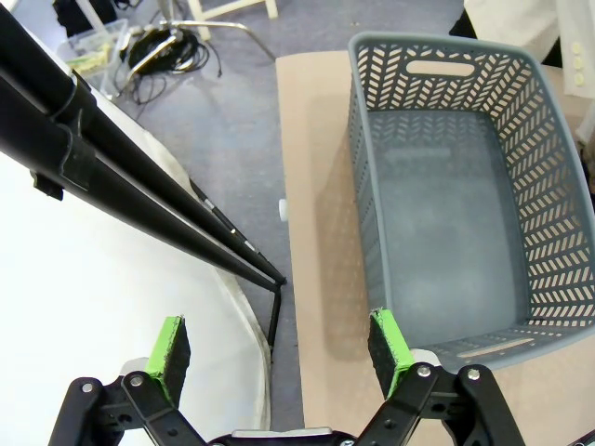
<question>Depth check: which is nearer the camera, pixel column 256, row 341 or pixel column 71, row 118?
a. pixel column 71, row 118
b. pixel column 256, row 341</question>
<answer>a</answer>
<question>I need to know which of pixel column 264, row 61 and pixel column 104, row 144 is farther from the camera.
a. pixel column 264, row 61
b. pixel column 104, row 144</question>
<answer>a</answer>
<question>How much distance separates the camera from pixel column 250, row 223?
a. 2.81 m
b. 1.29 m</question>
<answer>b</answer>
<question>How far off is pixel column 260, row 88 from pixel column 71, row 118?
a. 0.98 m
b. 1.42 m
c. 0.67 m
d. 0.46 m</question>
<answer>b</answer>
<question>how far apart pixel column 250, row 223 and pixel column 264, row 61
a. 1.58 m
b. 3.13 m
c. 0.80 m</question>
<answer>c</answer>
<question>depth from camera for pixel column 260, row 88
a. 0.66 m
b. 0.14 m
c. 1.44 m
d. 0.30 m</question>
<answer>c</answer>
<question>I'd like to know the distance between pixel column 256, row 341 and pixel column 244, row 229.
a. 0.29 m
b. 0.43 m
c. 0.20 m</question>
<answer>b</answer>
